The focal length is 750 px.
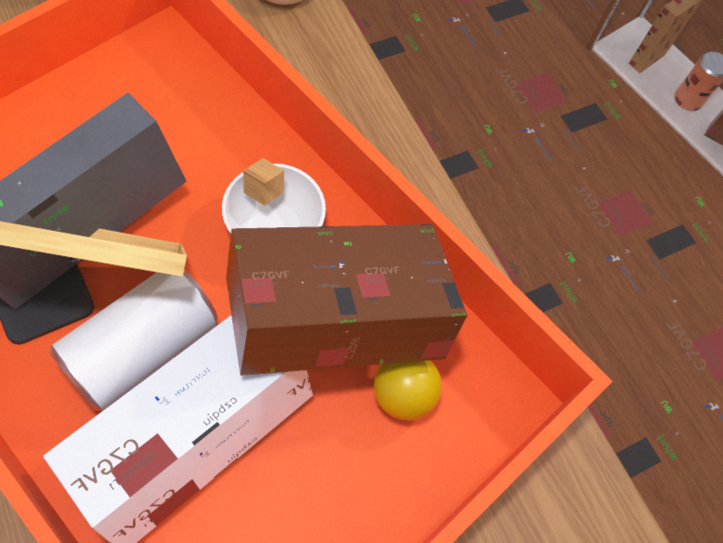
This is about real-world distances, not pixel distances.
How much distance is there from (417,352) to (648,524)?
253 mm

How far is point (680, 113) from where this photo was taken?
164.3cm

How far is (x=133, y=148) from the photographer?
61.0cm

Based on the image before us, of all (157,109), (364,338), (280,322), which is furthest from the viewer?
(157,109)

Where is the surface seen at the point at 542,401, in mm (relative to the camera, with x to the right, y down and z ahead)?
(161, 115, 669)

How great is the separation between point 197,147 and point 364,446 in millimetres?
335

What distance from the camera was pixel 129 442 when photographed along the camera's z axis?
54.8 centimetres

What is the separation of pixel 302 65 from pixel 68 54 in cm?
23.8

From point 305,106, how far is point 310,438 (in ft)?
1.002

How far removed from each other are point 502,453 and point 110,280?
0.378 meters

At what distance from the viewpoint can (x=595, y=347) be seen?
1394mm

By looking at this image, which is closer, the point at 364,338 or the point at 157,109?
the point at 364,338

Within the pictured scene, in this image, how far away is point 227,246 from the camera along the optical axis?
0.702 meters

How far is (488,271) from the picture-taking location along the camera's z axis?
0.637 meters

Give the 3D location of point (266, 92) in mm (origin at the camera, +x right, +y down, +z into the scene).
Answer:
(-96, -180, 761)

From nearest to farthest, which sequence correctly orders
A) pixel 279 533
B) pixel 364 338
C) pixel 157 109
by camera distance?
1. pixel 364 338
2. pixel 279 533
3. pixel 157 109

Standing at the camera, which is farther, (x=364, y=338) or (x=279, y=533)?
(x=279, y=533)

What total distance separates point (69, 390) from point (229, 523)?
175mm

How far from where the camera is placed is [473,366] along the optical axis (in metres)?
0.676

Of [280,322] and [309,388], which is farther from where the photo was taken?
[309,388]

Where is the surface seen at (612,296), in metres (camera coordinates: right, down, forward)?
(0.480, 0.048, 1.443)

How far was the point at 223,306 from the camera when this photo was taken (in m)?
0.677

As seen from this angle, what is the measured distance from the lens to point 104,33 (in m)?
0.778
